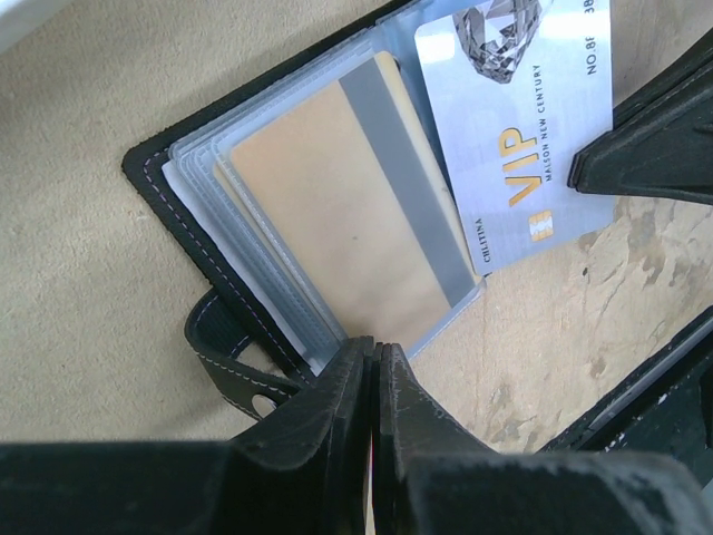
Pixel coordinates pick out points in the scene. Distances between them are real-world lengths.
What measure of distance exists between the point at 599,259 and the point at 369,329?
0.472ft

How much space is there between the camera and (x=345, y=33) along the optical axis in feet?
0.465

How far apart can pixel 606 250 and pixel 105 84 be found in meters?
0.218

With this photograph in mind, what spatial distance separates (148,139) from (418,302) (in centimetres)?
9.0

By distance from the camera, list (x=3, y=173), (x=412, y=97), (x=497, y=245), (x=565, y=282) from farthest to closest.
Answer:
1. (x=565, y=282)
2. (x=497, y=245)
3. (x=412, y=97)
4. (x=3, y=173)

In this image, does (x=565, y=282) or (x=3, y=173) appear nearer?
(x=3, y=173)

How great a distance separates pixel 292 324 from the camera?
14.2 centimetres

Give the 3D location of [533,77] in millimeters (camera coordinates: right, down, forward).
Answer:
(51, -54, 133)

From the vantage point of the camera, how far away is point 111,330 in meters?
0.133

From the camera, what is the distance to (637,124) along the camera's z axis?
0.449 feet

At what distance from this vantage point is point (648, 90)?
13.9 cm

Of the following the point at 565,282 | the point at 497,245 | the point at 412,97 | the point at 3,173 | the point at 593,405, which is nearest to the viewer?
the point at 3,173

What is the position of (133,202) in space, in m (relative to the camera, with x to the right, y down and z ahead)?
(-0.057, -0.017, 0.128)

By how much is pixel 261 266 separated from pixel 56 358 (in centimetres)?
5.6

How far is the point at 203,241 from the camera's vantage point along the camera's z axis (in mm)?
131

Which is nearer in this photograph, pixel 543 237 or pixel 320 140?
pixel 320 140

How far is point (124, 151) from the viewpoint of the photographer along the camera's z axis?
124 mm

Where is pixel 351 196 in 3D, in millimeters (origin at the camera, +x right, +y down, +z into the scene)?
(-1, -20, 135)

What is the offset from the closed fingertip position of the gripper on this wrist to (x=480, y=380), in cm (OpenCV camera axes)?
(5.0, 2.5, 6.0)

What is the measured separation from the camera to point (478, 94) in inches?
5.33

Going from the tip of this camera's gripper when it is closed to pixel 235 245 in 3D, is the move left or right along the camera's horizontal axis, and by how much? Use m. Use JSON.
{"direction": "left", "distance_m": 0.037}

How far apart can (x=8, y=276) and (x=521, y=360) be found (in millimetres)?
193

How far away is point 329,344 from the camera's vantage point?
0.147 m

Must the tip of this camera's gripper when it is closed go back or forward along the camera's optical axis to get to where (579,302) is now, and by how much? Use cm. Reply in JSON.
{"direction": "forward", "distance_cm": 8.2}

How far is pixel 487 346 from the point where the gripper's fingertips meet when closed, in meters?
0.077

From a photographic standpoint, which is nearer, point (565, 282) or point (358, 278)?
point (358, 278)

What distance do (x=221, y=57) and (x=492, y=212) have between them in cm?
9.3
